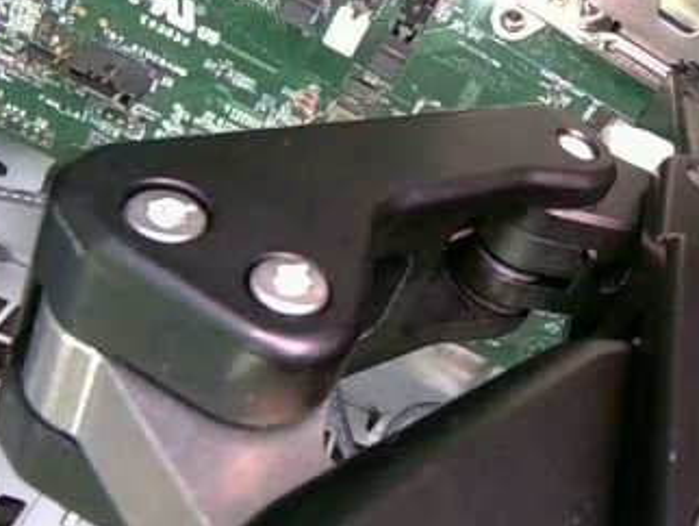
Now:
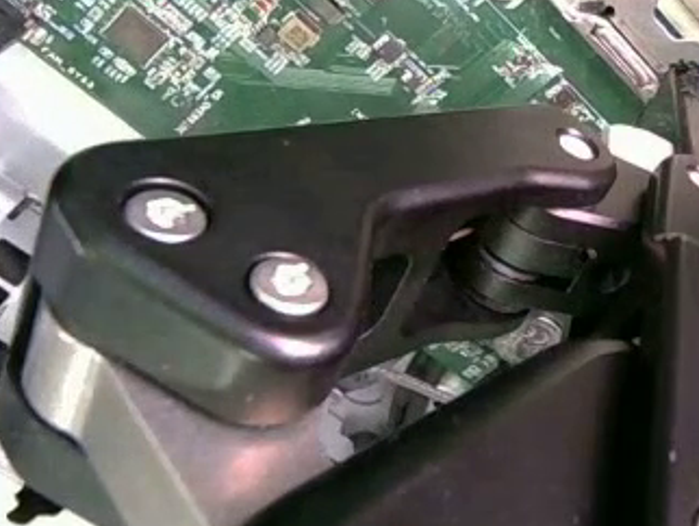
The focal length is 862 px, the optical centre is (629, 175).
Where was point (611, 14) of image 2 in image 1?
[618, 27]
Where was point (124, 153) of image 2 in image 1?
on the gripper
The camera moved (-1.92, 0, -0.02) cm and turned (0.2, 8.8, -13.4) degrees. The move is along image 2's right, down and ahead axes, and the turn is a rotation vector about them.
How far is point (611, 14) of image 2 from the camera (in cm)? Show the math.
Match in image 1: (618, 27)
Lens distortion: small
With the camera's turn undone = (618, 27) rotated by (-0.2, -8.8, 13.4) degrees = (520, 14)
Shift in x = 520 - 611 = -91 px
Pixels from centre = 520 - 629 = -109 px
Depth = (focal length × move right - pixels from centre × move ahead) / shift = (862 × (-1.92) - (-109) × (-0.02)) / (-91) = (-1655.04 - 2.18) / (-91) = -1657.22 / (-91) = 18.2 cm
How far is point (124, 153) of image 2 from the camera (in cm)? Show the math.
Match in image 1: it moves with the camera, so can't triangulate
Depth ≈ 7.5 cm
